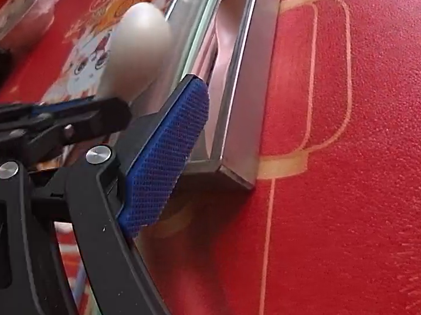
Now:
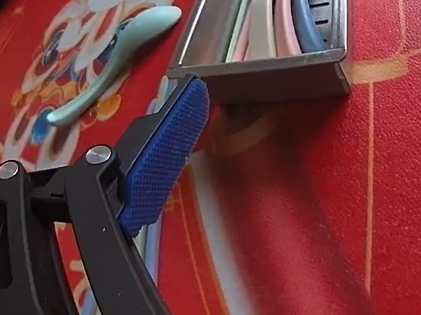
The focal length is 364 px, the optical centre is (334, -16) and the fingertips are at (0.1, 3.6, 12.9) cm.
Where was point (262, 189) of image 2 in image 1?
[180, 271]
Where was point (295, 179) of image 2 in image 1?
[205, 265]
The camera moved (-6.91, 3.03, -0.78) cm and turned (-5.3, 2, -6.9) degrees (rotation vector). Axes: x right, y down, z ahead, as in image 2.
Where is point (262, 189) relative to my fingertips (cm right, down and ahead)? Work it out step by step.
In image 1: (180, 271)
Lens distortion: too large to triangulate
Estimated depth: about 15.4 cm
Right of the camera: about -3.5 cm
Down from the camera: about 10.0 cm
Offset = (right, down, depth) - fingertips = (-3.5, 10.0, 15.4) - (0.1, 3.6, 12.9) = (-3.6, 6.4, 2.5) cm
Between the fingers? no
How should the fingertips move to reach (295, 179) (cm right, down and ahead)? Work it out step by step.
In image 1: (205, 265)
Lens distortion: too large to triangulate
Estimated depth: about 15.5 cm
Right of the camera: about -1.8 cm
Down from the camera: about 9.3 cm
Offset = (right, down, depth) - fingertips = (-1.8, 9.3, 15.5) - (0.1, 3.6, 12.9) = (-1.9, 5.7, 2.6) cm
Between the fingers? no
